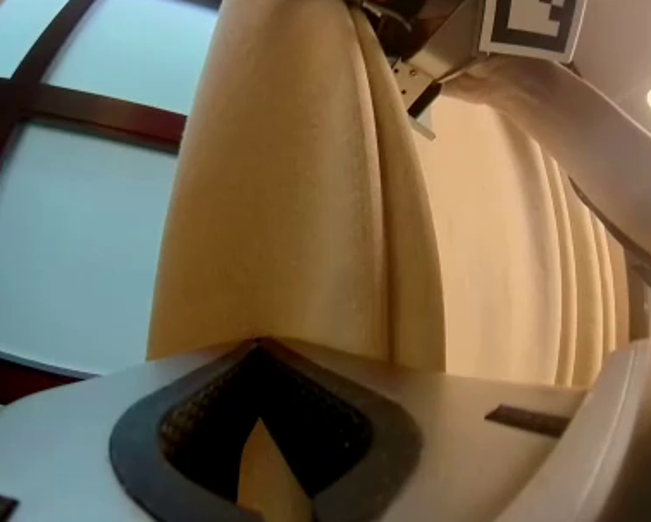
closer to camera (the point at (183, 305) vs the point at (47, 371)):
the point at (183, 305)
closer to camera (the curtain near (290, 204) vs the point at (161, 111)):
the curtain near (290, 204)
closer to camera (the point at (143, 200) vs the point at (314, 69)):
the point at (314, 69)
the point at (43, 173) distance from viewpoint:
13.9 centimetres
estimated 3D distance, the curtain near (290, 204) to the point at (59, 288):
21.6 centimetres
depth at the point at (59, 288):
15.0 centimetres
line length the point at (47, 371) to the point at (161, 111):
28.1 centimetres
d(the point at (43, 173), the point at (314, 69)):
25.6 centimetres
